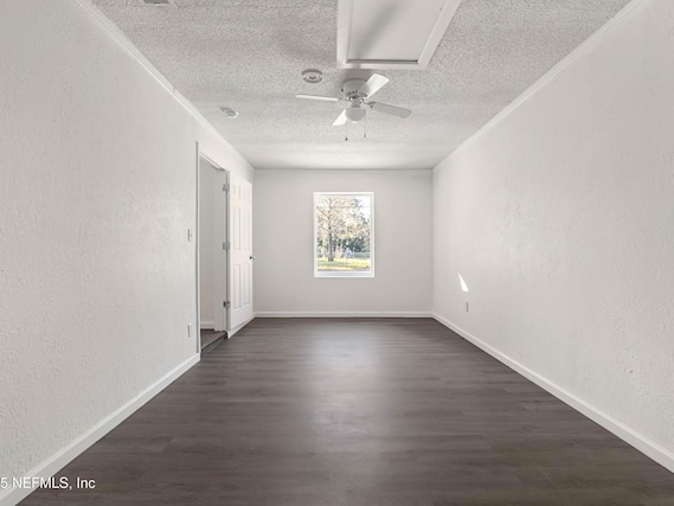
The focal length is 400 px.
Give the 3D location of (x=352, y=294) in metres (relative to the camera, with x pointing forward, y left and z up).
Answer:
(6.54, -0.26, -0.68)

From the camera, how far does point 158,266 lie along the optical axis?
2996 millimetres

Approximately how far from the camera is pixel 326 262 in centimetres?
664

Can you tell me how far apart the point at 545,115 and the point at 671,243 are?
1528mm

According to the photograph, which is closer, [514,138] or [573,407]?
[573,407]

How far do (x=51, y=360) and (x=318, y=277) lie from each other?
4783mm

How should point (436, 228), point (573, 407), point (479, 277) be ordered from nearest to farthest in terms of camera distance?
point (573, 407) < point (479, 277) < point (436, 228)

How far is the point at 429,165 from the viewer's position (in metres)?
6.20

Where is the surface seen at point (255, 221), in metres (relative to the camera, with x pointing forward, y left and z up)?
(6.54, 1.33, 0.52)

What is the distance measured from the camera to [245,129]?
4.35 meters

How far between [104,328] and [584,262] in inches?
117

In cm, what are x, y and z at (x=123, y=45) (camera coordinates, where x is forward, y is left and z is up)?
(250, 132, 129)

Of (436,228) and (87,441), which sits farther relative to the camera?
(436,228)

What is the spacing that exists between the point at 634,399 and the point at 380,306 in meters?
4.50

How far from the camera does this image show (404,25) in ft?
7.50

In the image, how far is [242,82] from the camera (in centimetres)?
310

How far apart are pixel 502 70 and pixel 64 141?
9.18 ft

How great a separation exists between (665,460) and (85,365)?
2.94 meters

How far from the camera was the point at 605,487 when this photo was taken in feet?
5.69

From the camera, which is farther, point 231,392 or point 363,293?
point 363,293

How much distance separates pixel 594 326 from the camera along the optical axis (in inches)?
96.5

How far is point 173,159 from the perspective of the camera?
3299 millimetres

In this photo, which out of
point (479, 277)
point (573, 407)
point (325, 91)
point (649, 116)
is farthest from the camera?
point (479, 277)
